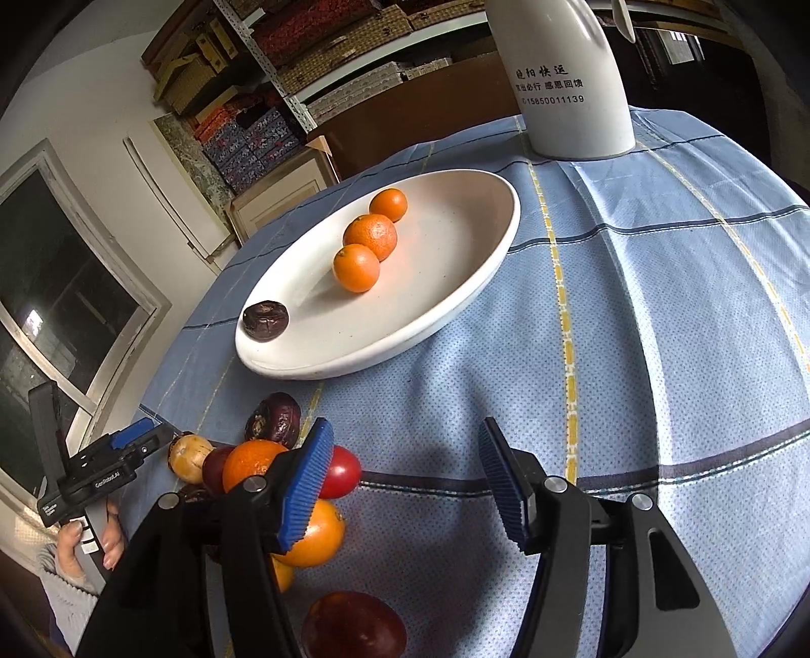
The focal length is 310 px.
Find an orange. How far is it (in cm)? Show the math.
Position in the image: (355, 265)
Endpoints: (339, 250), (373, 284)
Span in pixels = sqrt((373 - 339)^2 + (284 - 250)^2) = 48 px
Physical span: about 3.8 cm
Distance = focal length * physical span / span in pixels = 310 * 3.8 / 48 = 24.5 cm
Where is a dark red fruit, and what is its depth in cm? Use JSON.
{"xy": [344, 471], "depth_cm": 13.6}
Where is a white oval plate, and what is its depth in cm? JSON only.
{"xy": [456, 229], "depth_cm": 24.5}
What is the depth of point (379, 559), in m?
0.117
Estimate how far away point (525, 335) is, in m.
0.161
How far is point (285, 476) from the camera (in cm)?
8.2
